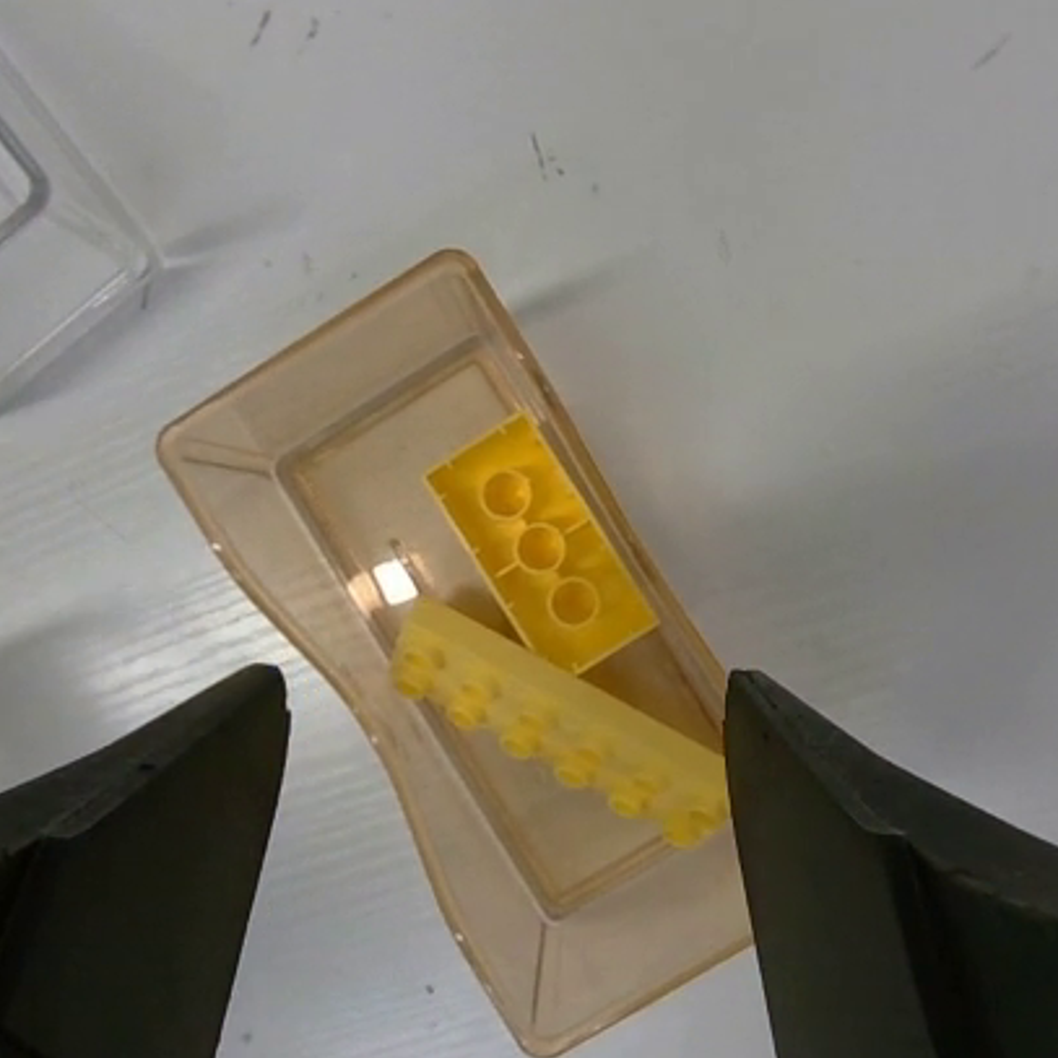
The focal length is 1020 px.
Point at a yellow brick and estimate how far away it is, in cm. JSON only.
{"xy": [508, 497], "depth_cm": 25.6}
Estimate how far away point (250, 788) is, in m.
0.132
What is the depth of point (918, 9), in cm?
27.1
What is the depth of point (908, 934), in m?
0.074
